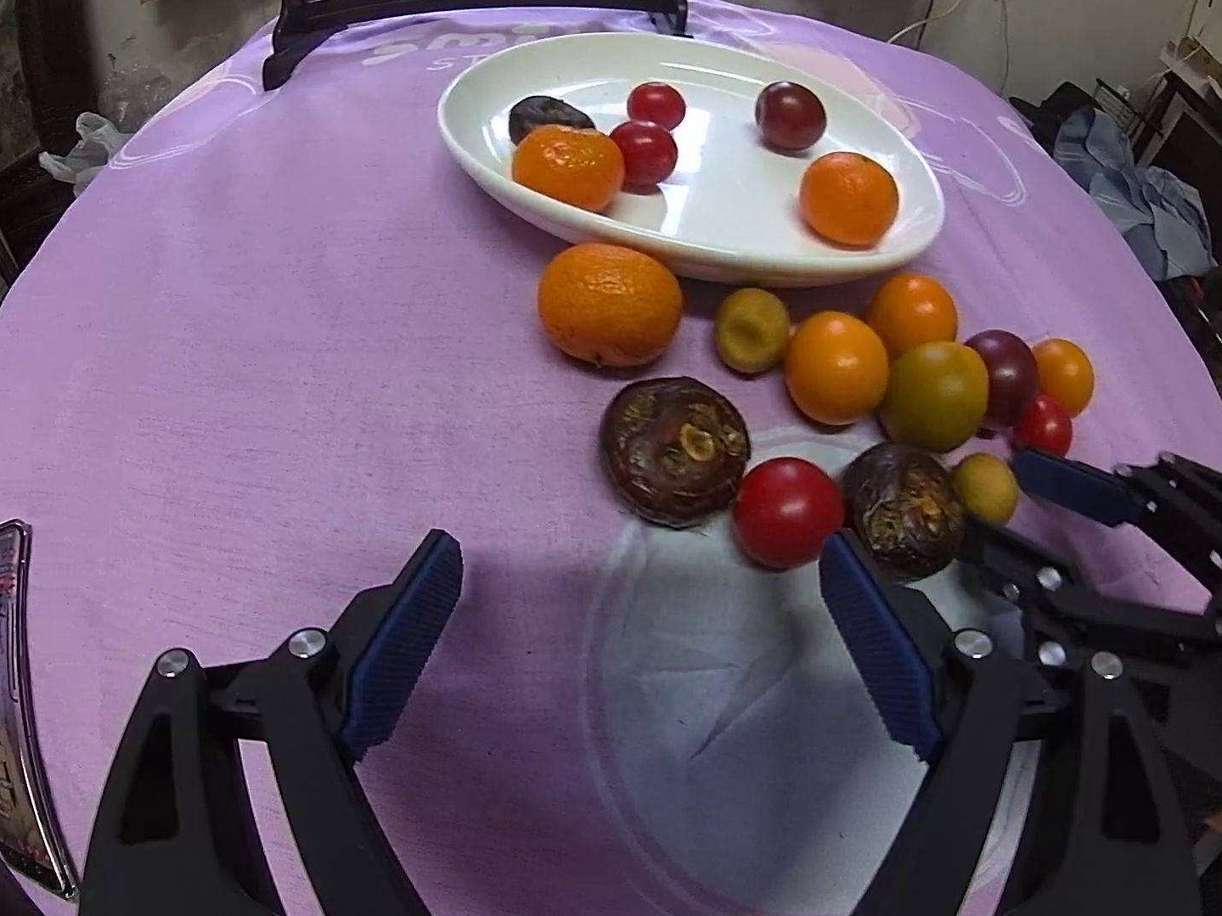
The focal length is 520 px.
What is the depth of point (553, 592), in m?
0.129
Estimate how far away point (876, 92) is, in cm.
34.5
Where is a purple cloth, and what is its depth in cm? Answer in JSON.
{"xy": [272, 357], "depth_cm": 15.4}
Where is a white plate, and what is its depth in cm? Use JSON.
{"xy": [724, 219], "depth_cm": 21.5}
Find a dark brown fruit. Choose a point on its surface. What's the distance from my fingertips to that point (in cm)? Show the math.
Where the fingertips would meet: pixel (638, 537), depth ≈ 13.1 cm
Dark brown fruit: pixel (672, 441), depth ≈ 13.5 cm
Ahead = object depth - fingertip depth = 13.5 - 13.1 = 0.4 cm
Right of the fingertips ≈ 0.9 cm
Down from the fingertips ≈ -2.4 cm
Straight-line distance = √(ahead² + right² + down²) = √(0.4² + 0.9² + (-2.4)²) = 2.6 cm
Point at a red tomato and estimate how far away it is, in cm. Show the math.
Location: (785, 510)
Edges: (749, 556), (819, 468)
Size in pixels = √((819 - 749)² + (556 - 468)²) = 112 px
Actual size ≈ 3.0 cm
Distance = focal length · actual size / size in pixels = 520 · 3.0 / 112 = 13.9 cm
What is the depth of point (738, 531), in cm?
13.5
